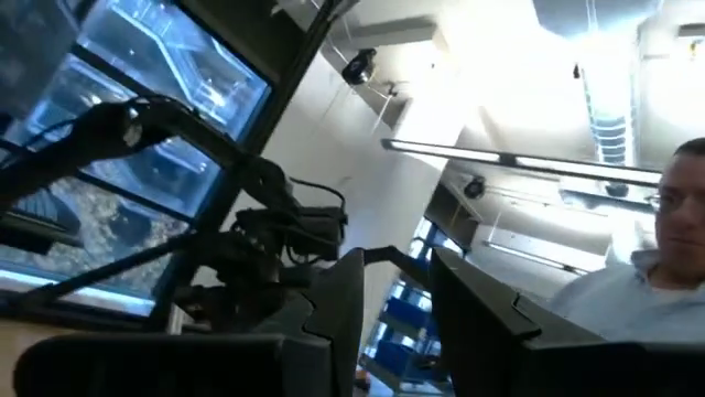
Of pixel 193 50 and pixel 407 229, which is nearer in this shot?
pixel 193 50

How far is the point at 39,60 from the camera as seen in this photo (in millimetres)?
1080

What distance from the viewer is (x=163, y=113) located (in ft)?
1.696

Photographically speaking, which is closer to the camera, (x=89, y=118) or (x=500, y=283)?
(x=500, y=283)

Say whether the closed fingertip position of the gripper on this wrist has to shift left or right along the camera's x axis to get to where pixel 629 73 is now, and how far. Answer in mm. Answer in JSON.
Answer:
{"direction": "right", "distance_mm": 1331}

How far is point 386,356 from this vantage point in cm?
406.7

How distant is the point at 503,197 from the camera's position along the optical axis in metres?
4.444

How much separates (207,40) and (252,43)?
320mm

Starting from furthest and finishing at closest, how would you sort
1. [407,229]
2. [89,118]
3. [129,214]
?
[407,229] > [129,214] > [89,118]

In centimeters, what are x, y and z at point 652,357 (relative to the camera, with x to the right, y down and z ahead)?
(2.9, 1.5, 3.4)

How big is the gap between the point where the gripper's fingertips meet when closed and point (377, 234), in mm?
3353

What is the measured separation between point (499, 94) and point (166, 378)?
3005 millimetres

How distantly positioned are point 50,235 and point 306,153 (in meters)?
2.065

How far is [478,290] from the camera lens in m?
0.075

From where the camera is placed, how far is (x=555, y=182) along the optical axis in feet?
11.423

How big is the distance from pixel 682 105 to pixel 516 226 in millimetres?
2398

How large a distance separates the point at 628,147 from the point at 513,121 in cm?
87.8

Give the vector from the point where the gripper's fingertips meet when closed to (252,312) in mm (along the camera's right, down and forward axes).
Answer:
(-128, 107, 298)

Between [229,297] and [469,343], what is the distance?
1.302ft

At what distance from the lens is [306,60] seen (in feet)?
2.768

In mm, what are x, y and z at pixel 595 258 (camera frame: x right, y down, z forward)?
(2698, 635, 3978)

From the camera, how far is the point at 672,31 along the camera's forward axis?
170.9 cm

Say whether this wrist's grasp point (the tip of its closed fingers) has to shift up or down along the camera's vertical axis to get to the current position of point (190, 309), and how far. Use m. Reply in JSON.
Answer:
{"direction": "down", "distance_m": 0.113}

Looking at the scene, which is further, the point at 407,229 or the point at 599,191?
the point at 407,229

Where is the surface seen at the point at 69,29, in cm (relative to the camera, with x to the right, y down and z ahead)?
(-94.8, -57.3, 117.1)

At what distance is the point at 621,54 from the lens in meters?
1.634

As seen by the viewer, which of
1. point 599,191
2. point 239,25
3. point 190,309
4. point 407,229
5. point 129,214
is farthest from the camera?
point 407,229
